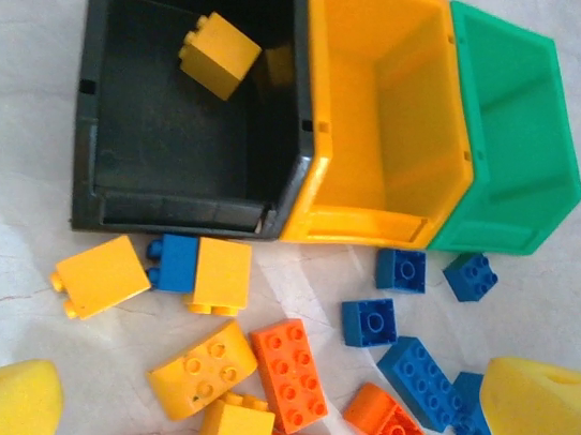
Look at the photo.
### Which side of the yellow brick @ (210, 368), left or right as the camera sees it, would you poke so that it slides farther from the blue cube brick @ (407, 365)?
right

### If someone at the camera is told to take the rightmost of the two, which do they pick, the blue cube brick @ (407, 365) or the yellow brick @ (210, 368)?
the blue cube brick

